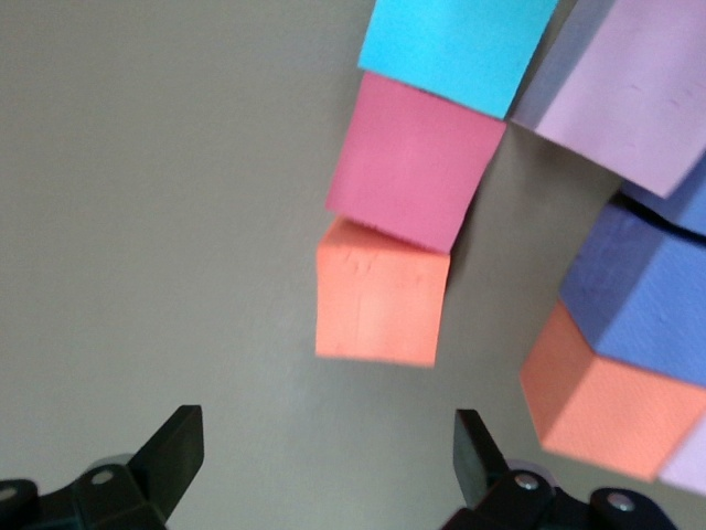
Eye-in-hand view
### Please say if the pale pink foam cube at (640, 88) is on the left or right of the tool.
Right.

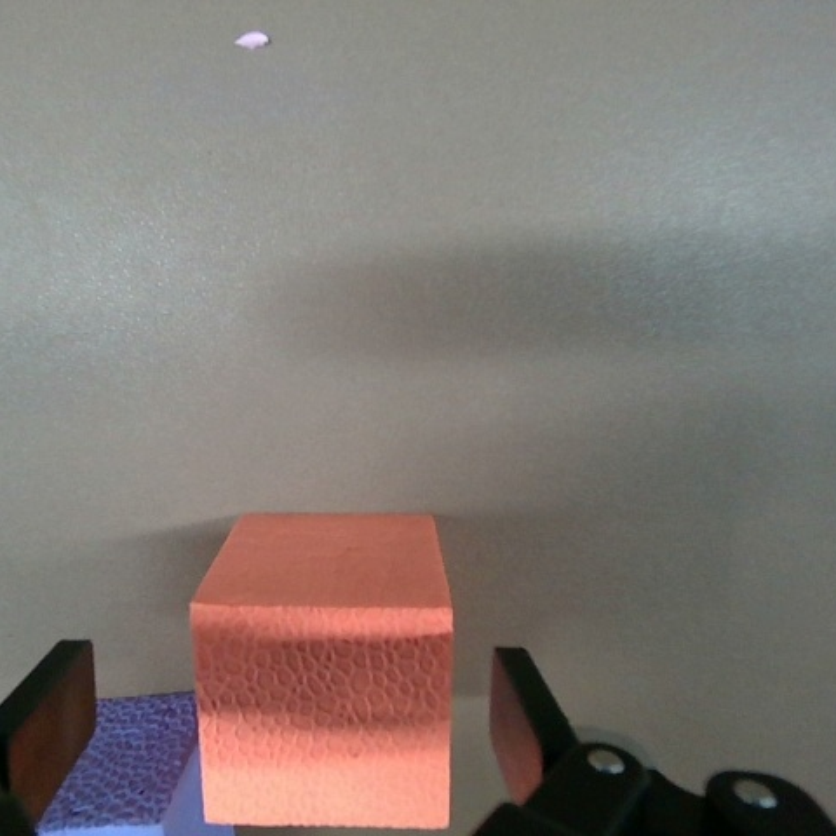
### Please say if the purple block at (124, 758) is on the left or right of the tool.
Left.

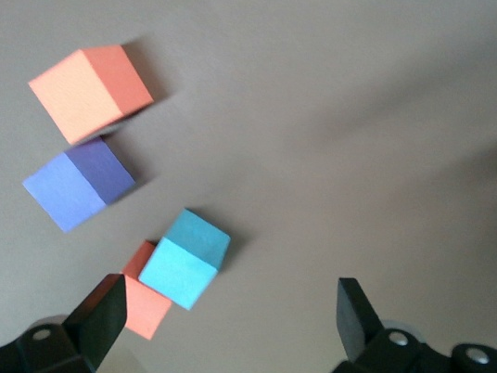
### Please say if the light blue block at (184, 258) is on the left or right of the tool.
Left.

